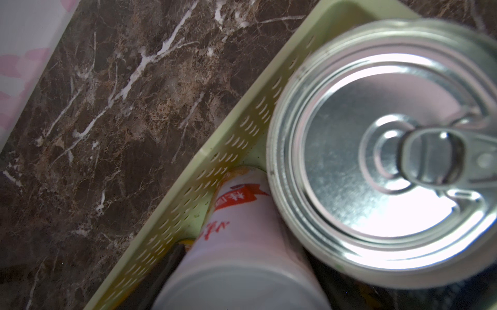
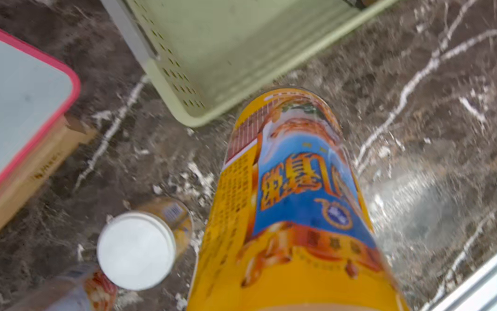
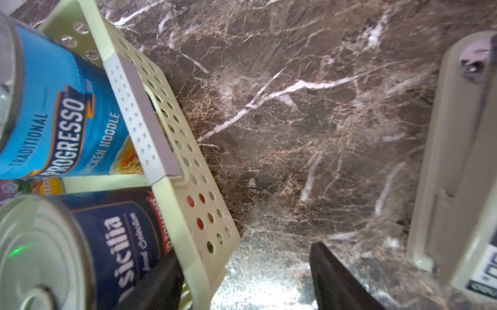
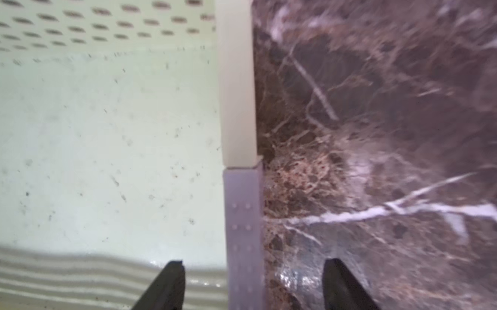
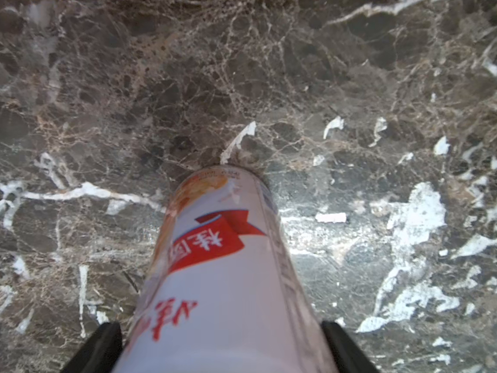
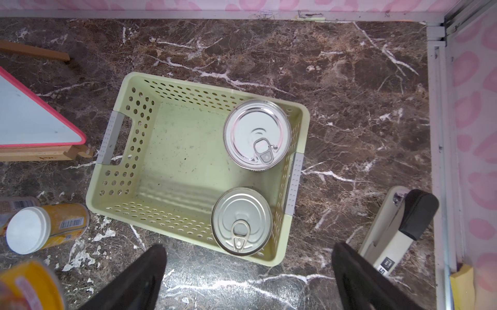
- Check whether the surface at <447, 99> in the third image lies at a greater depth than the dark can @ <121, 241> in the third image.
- Yes
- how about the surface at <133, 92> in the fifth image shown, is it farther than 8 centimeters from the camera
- Yes
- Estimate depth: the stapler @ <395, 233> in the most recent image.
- I'd estimate 25 centimeters.
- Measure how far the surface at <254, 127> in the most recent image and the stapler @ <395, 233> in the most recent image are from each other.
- Around 25 centimeters.
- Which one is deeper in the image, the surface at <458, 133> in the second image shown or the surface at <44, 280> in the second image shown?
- I'd go with the surface at <44, 280> in the second image shown.
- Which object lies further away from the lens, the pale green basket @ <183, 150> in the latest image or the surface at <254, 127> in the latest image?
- The pale green basket @ <183, 150> in the latest image is the more distant one.
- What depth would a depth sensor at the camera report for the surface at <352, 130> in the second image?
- Its depth is about 34 centimeters.
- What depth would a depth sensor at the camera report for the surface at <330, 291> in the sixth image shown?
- Close to 29 centimeters.
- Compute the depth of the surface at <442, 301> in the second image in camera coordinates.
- The surface at <442, 301> in the second image sits about 35 centimeters away.
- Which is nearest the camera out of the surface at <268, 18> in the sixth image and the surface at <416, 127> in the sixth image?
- the surface at <416, 127> in the sixth image
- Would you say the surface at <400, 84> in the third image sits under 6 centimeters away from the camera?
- No
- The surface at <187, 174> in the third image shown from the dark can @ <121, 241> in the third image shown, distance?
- It's about 4 centimeters.
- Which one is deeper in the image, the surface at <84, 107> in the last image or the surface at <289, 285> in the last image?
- Looks like the surface at <84, 107> in the last image.
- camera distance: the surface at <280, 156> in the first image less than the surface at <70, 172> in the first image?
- Yes
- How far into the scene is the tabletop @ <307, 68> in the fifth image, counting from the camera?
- Depth: 15 centimeters.
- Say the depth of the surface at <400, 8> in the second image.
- 32 centimeters, roughly.
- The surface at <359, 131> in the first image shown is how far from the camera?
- Somewhere near 6 centimeters.
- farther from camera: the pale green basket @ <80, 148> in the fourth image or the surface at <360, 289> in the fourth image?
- The more distant is the pale green basket @ <80, 148> in the fourth image.
